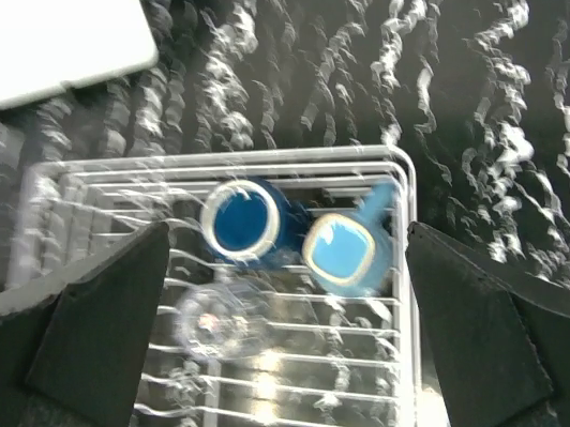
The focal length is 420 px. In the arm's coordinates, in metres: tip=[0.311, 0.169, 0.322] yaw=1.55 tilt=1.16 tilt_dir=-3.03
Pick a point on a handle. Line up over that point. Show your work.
Handle: at (372, 209)
Going straight down, the gripper lands at: (359, 266)
Error right in the image ≈ 0.011 m
Error up in the image ≈ 0.048 m
Image right, in the arm's axes = (cos(yaw), sin(yaw)) = (cos(1.55), sin(1.55)) = (0.021, 1.000)
Image up, in the arm's axes = (-sin(yaw), cos(yaw)) = (-1.000, 0.021)
Move = error right × image right + error up × image up = 0.011 × (0.021, 1.000) + 0.048 × (-1.000, 0.021) = (-0.048, 0.012) m
New position = tip + move = (0.311, 0.169) + (-0.048, 0.012) = (0.263, 0.181) m
Length of the move = √((-0.048)² + 0.012²) = 0.049 m
Lined up before moving (within 0.02 m)? 0.049 ≥ 0.02, so no
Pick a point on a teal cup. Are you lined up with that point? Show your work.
Teal cup: at (347, 249)
Going straight down, the gripper lands at: (359, 266)
Error right in the image ≈ -0.008 m
Error up in the image ≈ 0.013 m
Image right, in the arm's axes = (cos(yaw), sin(yaw)) = (cos(1.55), sin(1.55)) = (0.021, 1.000)
Image up, in the arm's axes = (-sin(yaw), cos(yaw)) = (-1.000, 0.021)
Move = error right × image right + error up × image up = -0.008 × (0.021, 1.000) + 0.013 × (-1.000, 0.021) = (-0.013, -0.008) m
New position = tip + move = (0.311, 0.169) + (-0.013, -0.008) = (0.298, 0.161) m
Length of the move = √((-0.013)² + (-0.008)²) = 0.015 m
Lined up (within 0.02 m)? 0.015 < 0.02, so yes
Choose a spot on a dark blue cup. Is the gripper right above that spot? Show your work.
Dark blue cup: at (255, 228)
Going straight down, the gripper lands at: (359, 266)
Error right in the image ≈ -0.093 m
Error up in the image ≈ 0.037 m
Image right, in the arm's axes = (cos(yaw), sin(yaw)) = (cos(1.55), sin(1.55)) = (0.021, 1.000)
Image up, in the arm's axes = (-sin(yaw), cos(yaw)) = (-1.000, 0.021)
Move = error right × image right + error up × image up = -0.093 × (0.021, 1.000) + 0.037 × (-1.000, 0.021) = (-0.039, -0.092) m
New position = tip + move = (0.311, 0.169) + (-0.039, -0.092) = (0.272, 0.077) m
Length of the move = √((-0.039)² + (-0.092)²) = 0.100 m
Lined up (within 0.02 m)? 0.100 ≥ 0.02, so no
